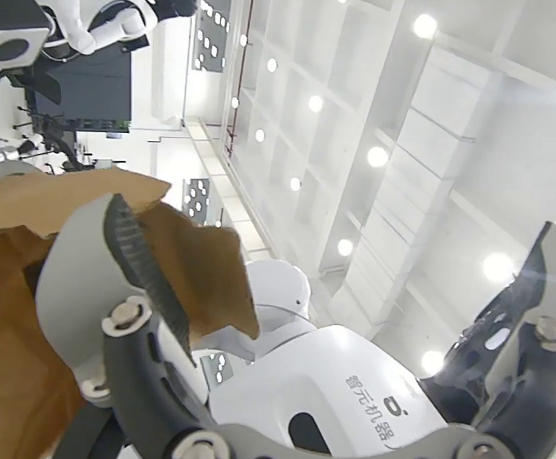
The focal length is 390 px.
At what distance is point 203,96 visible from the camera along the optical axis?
26.893 feet

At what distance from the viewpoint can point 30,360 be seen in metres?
0.140

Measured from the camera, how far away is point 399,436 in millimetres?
310

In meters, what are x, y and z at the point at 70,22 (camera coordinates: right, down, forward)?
(-1.002, -0.997, 1.926)

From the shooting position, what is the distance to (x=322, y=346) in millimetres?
404

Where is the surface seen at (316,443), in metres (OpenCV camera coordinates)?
(0.031, 0.175, 0.318)

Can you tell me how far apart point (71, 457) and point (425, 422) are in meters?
0.334

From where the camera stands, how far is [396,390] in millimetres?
356

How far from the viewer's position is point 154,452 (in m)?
0.070

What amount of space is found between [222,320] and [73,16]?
2.259 metres

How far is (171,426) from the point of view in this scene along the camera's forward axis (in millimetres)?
73

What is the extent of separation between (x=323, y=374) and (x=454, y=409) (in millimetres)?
222

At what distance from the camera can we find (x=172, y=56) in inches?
305.05

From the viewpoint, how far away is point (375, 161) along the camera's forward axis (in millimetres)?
6063

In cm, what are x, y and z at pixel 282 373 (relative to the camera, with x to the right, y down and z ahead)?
(0.4, 13.7, 37.2)
